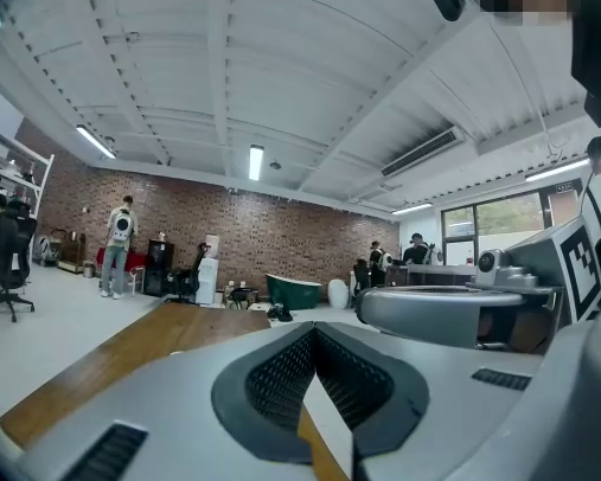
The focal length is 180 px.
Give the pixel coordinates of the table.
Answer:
(119, 359)

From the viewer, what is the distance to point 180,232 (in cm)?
320.9

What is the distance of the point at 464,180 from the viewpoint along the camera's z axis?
8.364 ft

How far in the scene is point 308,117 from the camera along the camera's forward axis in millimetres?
1930

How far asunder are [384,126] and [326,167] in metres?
1.350

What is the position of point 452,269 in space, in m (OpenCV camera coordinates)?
(1.311, 0.281, 1.240)

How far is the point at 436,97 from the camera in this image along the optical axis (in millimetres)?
1187

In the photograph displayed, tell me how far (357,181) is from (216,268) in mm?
3205

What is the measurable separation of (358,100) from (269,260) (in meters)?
3.136

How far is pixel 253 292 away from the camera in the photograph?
3.090 m

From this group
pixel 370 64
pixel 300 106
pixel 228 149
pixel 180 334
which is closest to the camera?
pixel 180 334

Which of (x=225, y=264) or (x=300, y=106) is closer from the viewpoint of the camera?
(x=300, y=106)

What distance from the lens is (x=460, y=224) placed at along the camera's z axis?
3196 mm

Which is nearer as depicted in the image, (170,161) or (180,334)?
(180,334)

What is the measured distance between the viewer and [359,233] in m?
4.356

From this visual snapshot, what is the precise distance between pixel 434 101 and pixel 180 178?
440.5 centimetres

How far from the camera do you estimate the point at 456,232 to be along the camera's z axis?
3275 millimetres

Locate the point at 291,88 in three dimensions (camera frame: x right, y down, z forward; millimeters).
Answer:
(-134, -1589, 1498)
